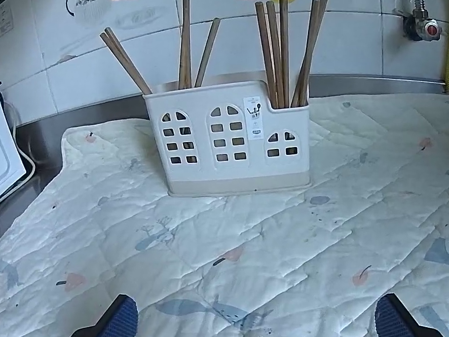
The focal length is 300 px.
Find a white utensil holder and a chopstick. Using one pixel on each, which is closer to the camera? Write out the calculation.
White utensil holder: at (220, 136), depth ≈ 34.7 cm
Chopstick: at (108, 36), depth ≈ 28.2 cm
Depths: 28.2 < 34.7
Closer to the camera: chopstick
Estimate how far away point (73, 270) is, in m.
0.297
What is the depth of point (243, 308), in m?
0.244
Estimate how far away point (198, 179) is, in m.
0.385
